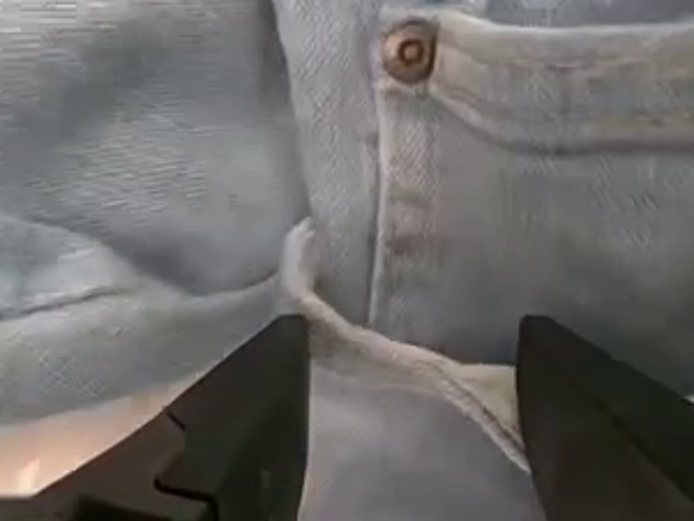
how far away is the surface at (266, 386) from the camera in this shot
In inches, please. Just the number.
3.2
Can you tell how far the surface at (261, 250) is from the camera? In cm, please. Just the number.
11.4
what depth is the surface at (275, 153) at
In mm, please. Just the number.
113
